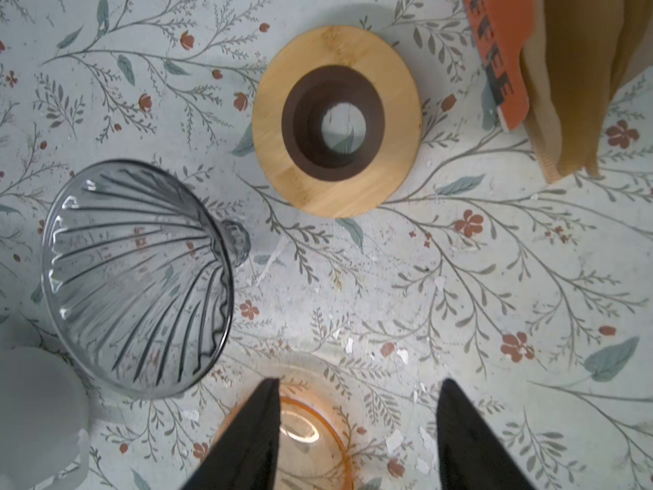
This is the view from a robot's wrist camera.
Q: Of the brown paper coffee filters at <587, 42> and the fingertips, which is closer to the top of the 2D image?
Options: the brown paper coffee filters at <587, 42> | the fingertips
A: the brown paper coffee filters at <587, 42>
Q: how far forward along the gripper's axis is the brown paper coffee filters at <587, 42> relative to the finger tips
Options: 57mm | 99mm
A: 57mm
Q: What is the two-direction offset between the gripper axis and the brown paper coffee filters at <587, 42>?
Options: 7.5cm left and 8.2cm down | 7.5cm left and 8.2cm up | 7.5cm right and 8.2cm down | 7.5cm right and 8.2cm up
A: 7.5cm right and 8.2cm up
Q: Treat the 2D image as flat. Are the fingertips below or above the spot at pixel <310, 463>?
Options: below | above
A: above
